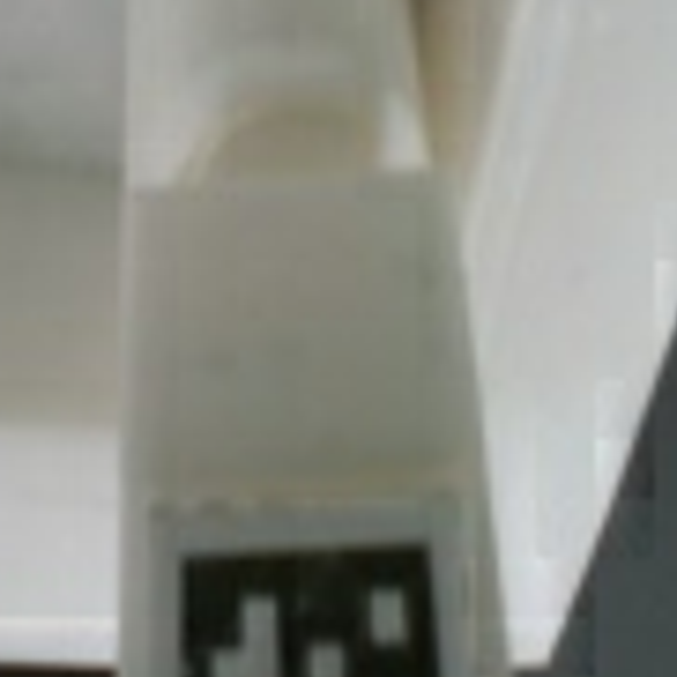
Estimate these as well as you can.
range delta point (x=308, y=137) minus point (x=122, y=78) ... -28mm
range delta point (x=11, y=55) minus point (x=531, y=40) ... 24mm
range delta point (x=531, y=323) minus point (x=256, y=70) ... 22mm
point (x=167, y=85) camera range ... 118mm
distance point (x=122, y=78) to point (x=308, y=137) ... 37mm
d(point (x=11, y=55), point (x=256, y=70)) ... 42mm
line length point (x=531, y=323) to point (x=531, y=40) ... 24mm
